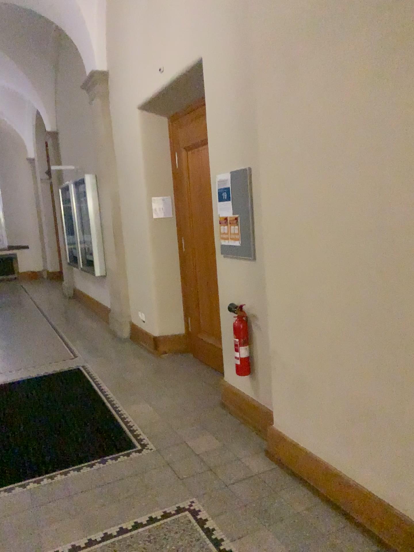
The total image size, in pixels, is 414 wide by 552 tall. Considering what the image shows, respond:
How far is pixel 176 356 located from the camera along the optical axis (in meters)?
4.93

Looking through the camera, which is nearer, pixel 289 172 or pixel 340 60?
pixel 340 60

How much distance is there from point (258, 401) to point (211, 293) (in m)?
1.41

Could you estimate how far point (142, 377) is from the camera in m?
4.34

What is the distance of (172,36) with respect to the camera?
373 centimetres

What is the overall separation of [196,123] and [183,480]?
313 centimetres

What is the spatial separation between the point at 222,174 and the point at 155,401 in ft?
6.26

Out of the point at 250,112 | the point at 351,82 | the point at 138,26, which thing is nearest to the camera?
the point at 351,82

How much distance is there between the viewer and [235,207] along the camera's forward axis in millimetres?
3127

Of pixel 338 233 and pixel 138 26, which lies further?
pixel 138 26

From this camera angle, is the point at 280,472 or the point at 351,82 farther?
the point at 280,472

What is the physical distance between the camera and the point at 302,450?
101 inches

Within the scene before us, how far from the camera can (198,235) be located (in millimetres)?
4621

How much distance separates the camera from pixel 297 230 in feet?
7.84

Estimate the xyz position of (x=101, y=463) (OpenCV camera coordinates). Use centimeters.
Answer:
(-66, 122, 288)

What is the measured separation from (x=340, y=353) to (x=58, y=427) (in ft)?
7.41

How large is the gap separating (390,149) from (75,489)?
2421mm

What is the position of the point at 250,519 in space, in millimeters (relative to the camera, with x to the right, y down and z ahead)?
(219, 1243, 2277)

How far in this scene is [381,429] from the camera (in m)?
2.02

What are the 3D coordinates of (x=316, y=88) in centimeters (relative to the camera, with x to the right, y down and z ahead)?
(51, -84, 212)

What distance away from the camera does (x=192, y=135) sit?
4.43 meters

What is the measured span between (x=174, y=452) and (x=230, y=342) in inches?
31.8

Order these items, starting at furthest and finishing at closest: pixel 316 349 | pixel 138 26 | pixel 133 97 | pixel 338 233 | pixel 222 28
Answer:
pixel 133 97
pixel 138 26
pixel 222 28
pixel 316 349
pixel 338 233
